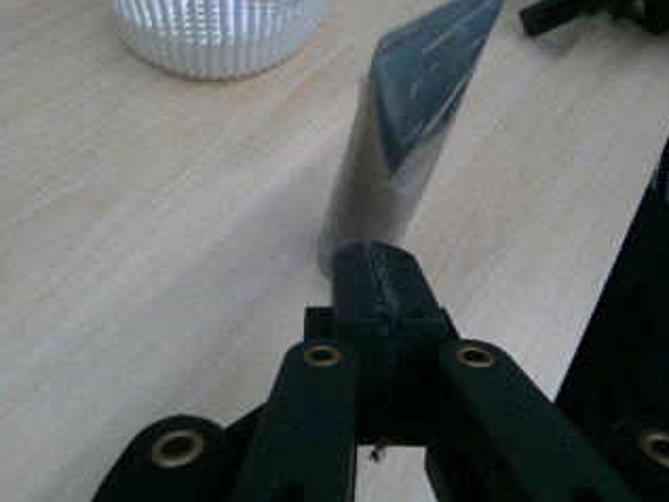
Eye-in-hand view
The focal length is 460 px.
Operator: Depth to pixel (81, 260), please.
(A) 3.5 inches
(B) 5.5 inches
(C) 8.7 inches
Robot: C
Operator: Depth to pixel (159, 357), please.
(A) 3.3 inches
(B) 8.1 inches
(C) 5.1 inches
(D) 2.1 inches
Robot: B
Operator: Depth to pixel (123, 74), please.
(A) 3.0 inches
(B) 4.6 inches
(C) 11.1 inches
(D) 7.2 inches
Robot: C
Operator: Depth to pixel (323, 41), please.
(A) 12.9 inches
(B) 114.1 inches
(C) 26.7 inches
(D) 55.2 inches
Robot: A
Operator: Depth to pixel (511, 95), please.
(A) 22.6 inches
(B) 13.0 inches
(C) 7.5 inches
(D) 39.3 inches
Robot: B
